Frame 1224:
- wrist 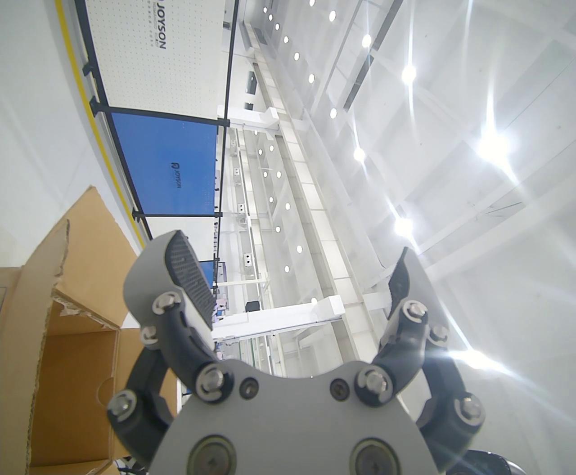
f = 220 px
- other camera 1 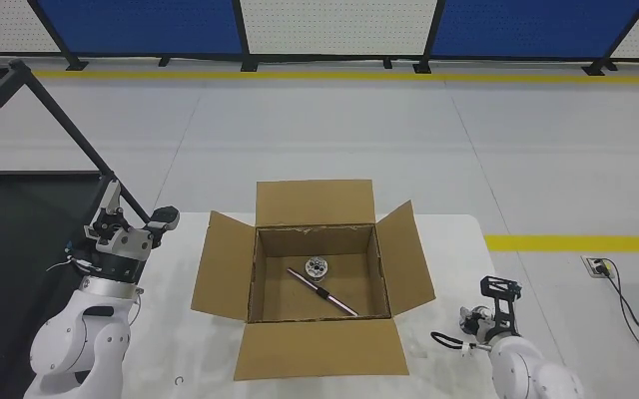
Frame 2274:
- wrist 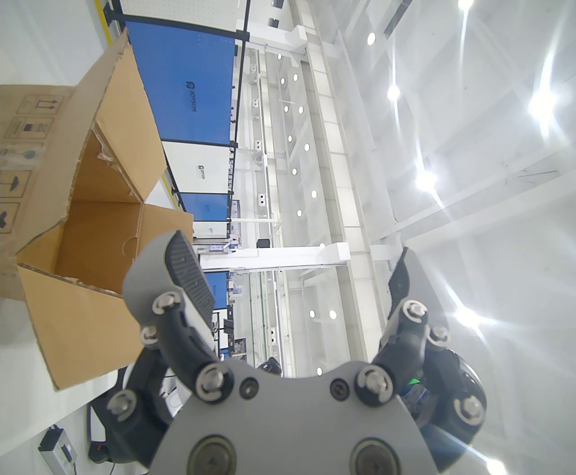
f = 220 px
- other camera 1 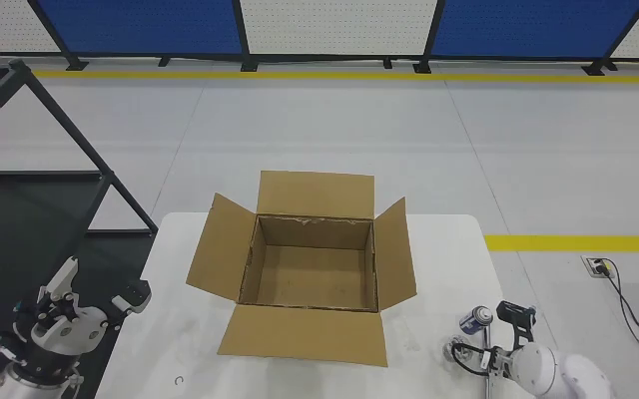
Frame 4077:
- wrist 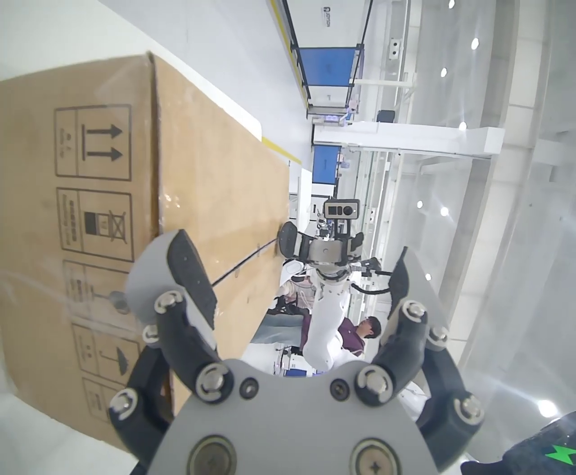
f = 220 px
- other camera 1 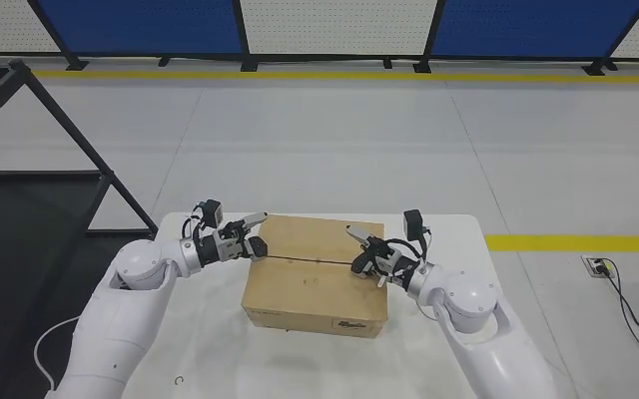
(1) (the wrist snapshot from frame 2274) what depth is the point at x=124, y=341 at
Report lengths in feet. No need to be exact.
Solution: 1 foot
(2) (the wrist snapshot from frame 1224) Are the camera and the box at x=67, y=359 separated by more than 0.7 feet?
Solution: yes
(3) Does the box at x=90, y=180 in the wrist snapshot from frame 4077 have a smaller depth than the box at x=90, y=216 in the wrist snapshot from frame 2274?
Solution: yes
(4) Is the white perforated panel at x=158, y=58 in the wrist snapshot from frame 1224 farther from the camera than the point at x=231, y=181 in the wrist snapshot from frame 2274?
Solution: no
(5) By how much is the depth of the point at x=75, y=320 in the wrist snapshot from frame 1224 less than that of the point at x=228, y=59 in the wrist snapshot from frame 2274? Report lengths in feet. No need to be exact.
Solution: 5 feet
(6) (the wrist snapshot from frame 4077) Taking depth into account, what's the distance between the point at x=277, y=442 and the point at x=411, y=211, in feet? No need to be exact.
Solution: 23 feet
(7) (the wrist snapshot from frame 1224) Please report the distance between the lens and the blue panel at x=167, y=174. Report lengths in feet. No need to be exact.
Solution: 8 feet
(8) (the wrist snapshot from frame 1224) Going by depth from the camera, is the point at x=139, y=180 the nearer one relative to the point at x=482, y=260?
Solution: yes
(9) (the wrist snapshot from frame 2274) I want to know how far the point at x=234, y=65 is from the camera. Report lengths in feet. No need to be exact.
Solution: 7 feet
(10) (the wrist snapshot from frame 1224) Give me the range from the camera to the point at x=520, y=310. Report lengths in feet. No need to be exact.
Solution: 9 feet
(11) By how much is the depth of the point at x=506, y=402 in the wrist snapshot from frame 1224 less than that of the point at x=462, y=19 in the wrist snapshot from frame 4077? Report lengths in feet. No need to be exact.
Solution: 3 feet
